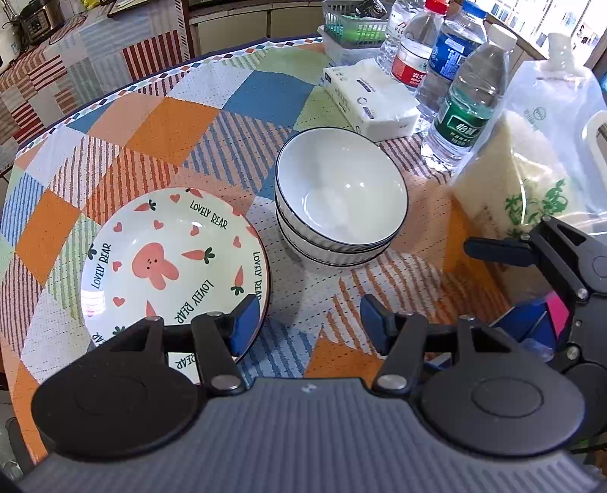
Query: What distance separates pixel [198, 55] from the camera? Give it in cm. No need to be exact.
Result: Close to 103 cm.
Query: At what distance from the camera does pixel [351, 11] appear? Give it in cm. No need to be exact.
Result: Approximately 42 cm.
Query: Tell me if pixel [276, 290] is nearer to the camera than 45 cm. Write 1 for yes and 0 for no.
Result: 1
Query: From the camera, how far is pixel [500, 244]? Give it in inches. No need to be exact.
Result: It's roughly 6 in from the lens.
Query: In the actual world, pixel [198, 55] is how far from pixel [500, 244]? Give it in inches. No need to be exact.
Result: Close to 53 in.
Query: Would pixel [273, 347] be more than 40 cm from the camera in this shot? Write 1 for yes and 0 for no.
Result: 0
